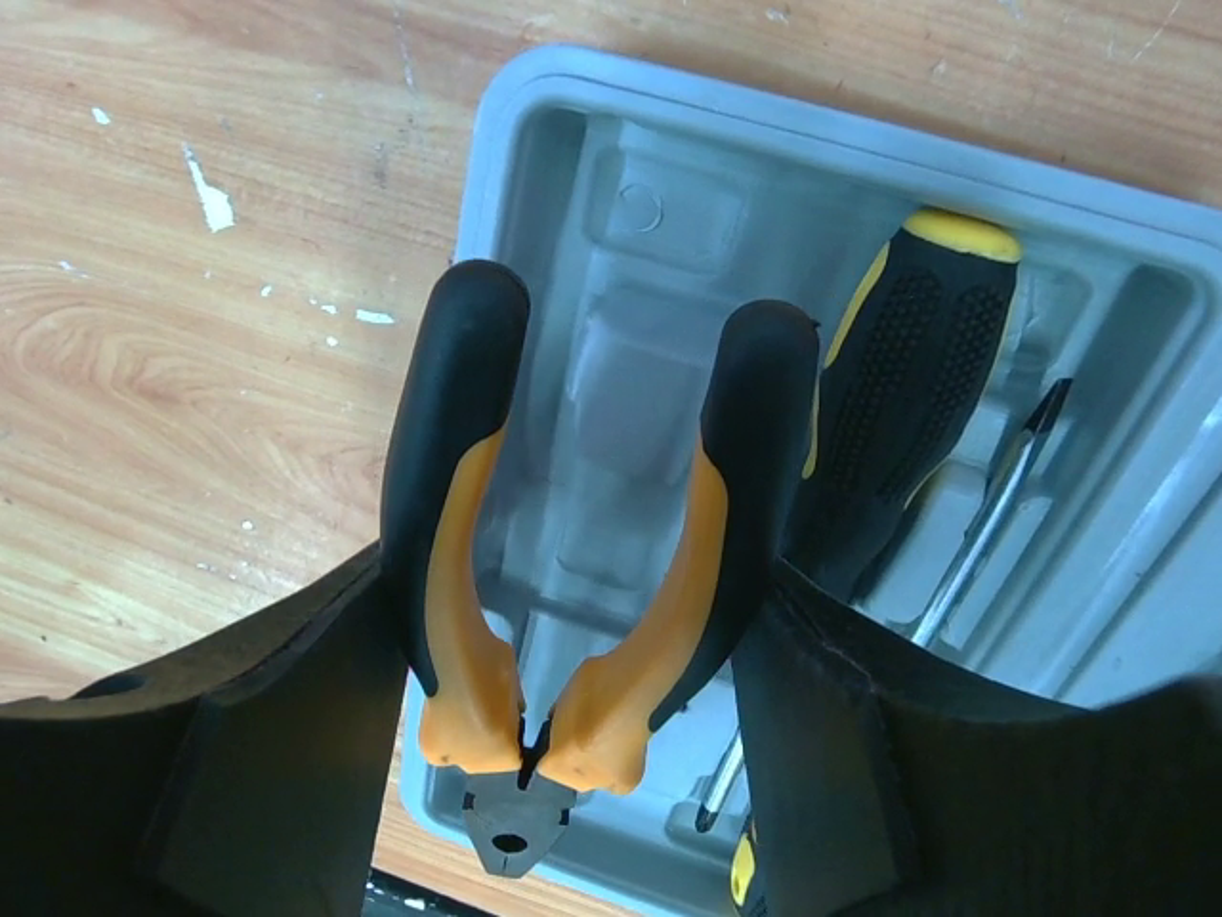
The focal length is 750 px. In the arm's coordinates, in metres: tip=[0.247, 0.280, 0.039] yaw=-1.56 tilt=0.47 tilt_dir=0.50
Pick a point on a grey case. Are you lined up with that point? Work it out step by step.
Grey case: at (631, 251)
Where the gripper would land: (593, 511)
Error right in the picture ≈ 0.009 m
Error up in the picture ≈ 0.057 m
Picture right, in the arm's axes = (cos(yaw), sin(yaw)) = (cos(-1.56), sin(-1.56)) = (0.011, -1.000)
Picture up, in the arm's axes = (-sin(yaw), cos(yaw)) = (1.000, 0.011)
Move = error right × picture right + error up × picture up = 0.009 × (0.011, -1.000) + 0.057 × (1.000, 0.011) = (0.057, -0.008) m
Target = tip + move = (0.247, 0.280) + (0.057, -0.008) = (0.304, 0.272) m
Length of the move = √(0.057² + (-0.008)²) = 0.058 m
Lined up (within 0.02 m)? 0.058 ≥ 0.02, so no
